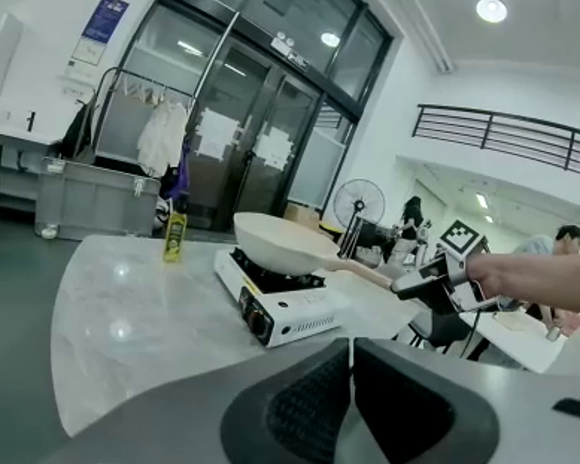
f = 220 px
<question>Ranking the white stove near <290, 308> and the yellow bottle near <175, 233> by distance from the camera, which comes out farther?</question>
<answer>The yellow bottle, I'd say.</answer>
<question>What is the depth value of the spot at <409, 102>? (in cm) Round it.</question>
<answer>Approximately 385 centimetres.</answer>
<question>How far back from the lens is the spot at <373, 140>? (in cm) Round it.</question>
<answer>That's 377 centimetres.</answer>
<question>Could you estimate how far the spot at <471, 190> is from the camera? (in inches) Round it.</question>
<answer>Maybe 158 inches.</answer>
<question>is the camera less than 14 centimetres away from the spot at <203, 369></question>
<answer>no</answer>
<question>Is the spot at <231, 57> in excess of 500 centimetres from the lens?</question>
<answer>no</answer>
